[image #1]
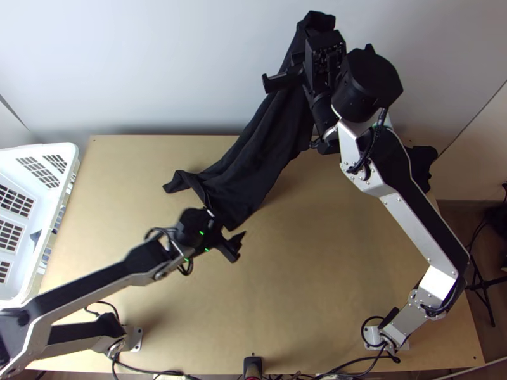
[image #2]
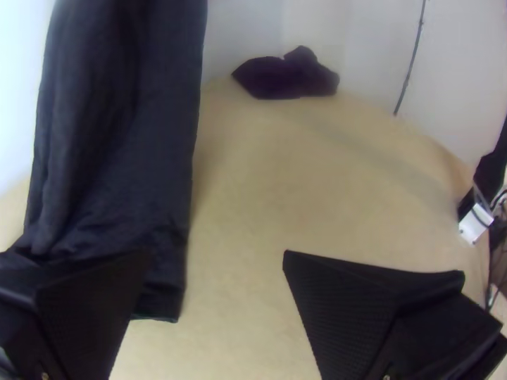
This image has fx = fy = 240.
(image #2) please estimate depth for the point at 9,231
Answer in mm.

approximately 228 millimetres

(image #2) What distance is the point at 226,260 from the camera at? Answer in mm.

approximately 260 millimetres

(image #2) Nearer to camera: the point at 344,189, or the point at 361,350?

the point at 361,350

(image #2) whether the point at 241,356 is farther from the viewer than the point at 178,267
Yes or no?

no

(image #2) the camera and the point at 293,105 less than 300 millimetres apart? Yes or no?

no

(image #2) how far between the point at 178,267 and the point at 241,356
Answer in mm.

approximately 115 millimetres

